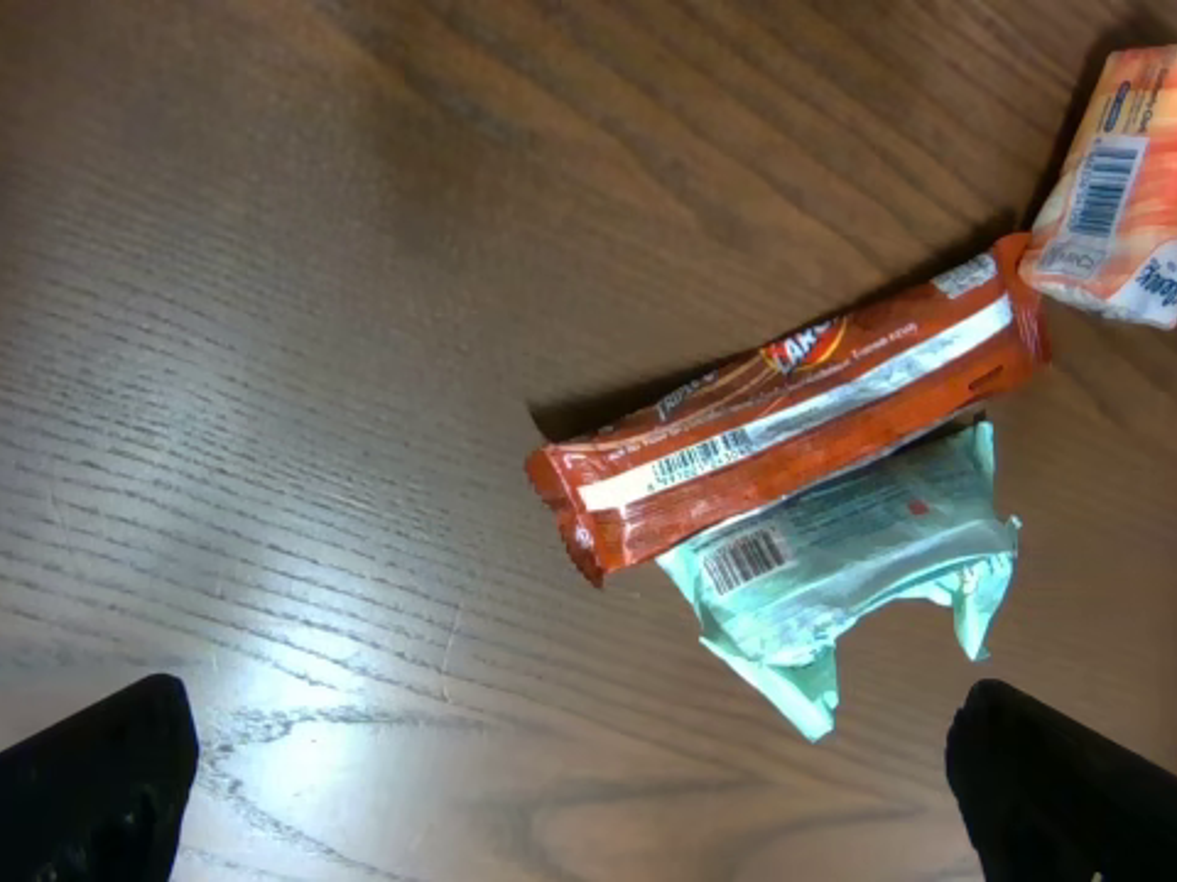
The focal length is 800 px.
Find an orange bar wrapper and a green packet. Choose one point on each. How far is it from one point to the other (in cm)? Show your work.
Orange bar wrapper: at (847, 388), depth ~ 24.4 cm
Green packet: at (891, 535), depth ~ 24.4 cm
Difference in the image plane ~ 4.7 cm
Depth difference = 24.4 - 24.4 = 0.0 cm
Distance = sqrt(difference in the image plane**2 + depth difference**2) = sqrt(4.7**2 + 0.0**2) = 4.7 cm
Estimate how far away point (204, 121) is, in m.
0.20
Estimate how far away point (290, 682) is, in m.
0.26
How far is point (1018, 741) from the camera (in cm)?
8.2
